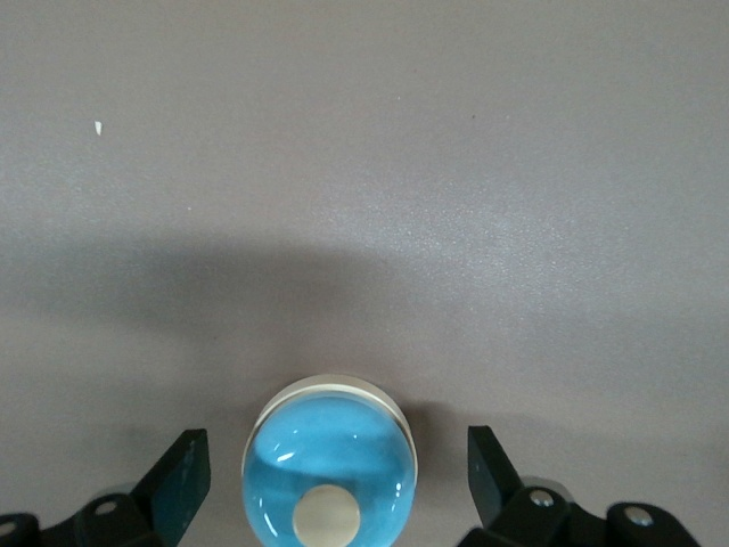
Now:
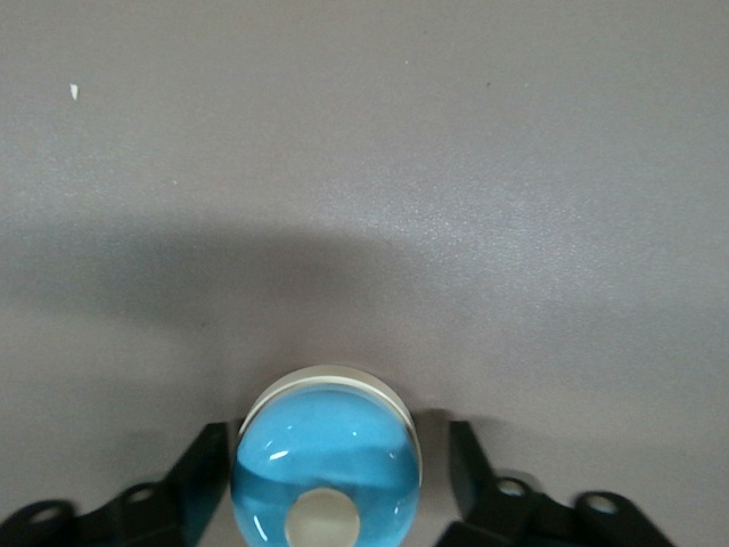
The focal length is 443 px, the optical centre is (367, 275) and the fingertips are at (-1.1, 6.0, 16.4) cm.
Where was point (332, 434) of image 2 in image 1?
[334, 437]
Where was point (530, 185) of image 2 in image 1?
[513, 207]
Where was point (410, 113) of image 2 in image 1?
[403, 143]
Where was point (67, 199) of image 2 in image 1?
[91, 225]
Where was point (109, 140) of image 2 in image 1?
[130, 171]
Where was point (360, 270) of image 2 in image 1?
[358, 287]
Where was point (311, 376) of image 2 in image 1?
[315, 384]
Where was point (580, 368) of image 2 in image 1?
[562, 375]
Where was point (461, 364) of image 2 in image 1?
[452, 371]
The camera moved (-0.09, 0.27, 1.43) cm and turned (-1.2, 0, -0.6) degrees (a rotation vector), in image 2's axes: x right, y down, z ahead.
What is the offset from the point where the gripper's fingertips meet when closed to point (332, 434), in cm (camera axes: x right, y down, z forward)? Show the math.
Match in image 1: (334, 437)
Lens distortion: small
Corrected for the turn = (334, 437) rotated by (1.2, 0, 0.6) degrees = (333, 426)
Disparity in y = 426 - 434 = -8 px, too small to triangulate
Estimated depth ≈ 12.5 cm
Right of the camera = (x - centre x) · depth / focal length = (332 - 367) · 12.5 / 443 = -1.0 cm
Down from the camera = (y - centre y) · depth / focal length = (434 - 275) · 12.5 / 443 = 4.5 cm
Offset = (right, down, depth) - fingertips = (-1.0, 4.5, 12.5) - (-1.1, 6.0, 16.4) = (0.1, -1.5, -3.9) cm
Would closing now pinch that exact spot? no
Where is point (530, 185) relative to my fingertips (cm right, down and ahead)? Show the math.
Match in image 1: (513, 207)
Lens distortion: small
Corrected for the turn = (513, 207) rotated by (1.2, 0, 0.6) degrees = (514, 199)
Disparity in x = 514 - 530 = -16 px
Pixels from centre = 514 - 367 = 147 px
Depth = (focal length · move right - pixels from centre · move ahead) / disparity = (443 · (-0.09) - 147 · 1.43) / (-16) = (-39.87 - 210.21) / (-16) = -250.08 / (-16) = 15.6 cm
Right of the camera = (x - centre x) · depth / focal length = (530 - 367) · 15.6 / 443 = 5.7 cm
Down from the camera = (y - centre y) · depth / focal length = (185 - 275) · 15.6 / 443 = -3.2 cm
Offset = (right, down, depth) - fingertips = (5.7, -3.2, 15.6) - (-1.1, 6.0, 16.4) = (6.8, -9.2, -0.8) cm
Would closing now pinch that exact spot? no
